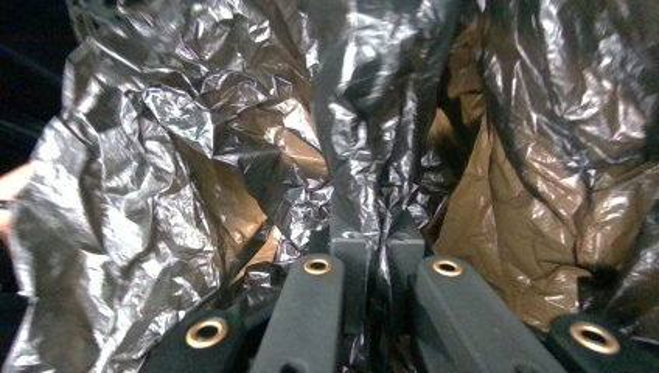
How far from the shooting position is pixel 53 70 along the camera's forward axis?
3.904 feet

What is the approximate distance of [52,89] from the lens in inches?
47.61

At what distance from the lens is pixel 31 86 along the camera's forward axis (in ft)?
3.811

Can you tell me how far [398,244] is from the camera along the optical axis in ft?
0.252
